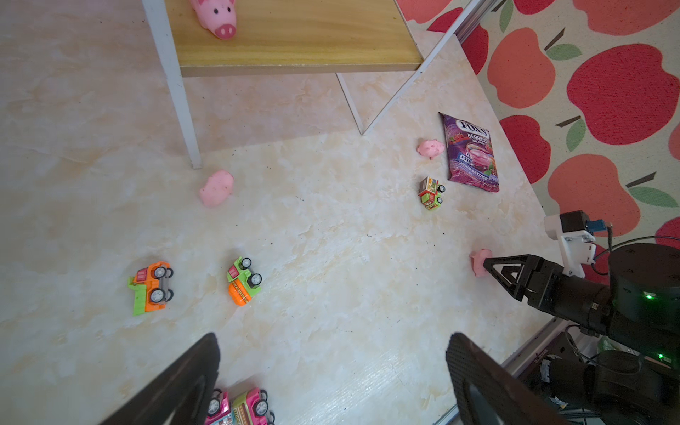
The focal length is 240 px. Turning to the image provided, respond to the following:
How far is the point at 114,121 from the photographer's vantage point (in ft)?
1.012

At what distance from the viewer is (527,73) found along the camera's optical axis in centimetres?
60.9

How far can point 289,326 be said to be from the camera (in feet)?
1.016

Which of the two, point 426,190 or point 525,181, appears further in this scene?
point 525,181

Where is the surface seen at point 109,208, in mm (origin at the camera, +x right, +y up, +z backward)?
(-265, -1, -280)

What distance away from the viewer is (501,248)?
0.492 meters

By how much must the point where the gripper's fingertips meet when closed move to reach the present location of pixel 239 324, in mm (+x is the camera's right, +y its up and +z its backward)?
(-116, -83, -197)

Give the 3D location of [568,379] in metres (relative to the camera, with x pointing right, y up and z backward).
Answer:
(0.380, -0.261, -0.387)

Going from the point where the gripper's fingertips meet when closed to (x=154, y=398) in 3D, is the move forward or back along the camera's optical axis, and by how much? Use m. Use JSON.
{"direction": "back", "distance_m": 0.032}

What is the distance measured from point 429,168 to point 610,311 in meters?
0.312

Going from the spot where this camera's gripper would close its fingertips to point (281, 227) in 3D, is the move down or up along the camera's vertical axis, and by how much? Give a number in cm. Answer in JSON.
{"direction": "up", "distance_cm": 2.4}

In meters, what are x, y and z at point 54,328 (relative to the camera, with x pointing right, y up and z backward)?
(-0.277, -0.112, -0.234)

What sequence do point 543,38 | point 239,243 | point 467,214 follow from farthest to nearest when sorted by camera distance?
1. point 543,38
2. point 467,214
3. point 239,243

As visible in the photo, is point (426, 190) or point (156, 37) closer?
point (156, 37)

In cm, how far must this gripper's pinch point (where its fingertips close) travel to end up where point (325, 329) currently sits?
25.3

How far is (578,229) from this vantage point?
0.340 metres

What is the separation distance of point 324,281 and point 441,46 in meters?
0.320

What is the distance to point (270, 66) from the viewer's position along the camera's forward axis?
22.4 centimetres

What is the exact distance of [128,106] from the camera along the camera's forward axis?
320 mm

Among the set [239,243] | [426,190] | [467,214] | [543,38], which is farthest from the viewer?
[543,38]

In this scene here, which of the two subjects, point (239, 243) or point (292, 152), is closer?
point (239, 243)

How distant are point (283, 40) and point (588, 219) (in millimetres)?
475

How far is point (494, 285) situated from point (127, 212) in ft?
1.957

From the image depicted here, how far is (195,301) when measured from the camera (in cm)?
28.2

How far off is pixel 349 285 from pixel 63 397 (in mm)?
311

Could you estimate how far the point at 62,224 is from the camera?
26.0 centimetres

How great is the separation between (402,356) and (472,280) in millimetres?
196
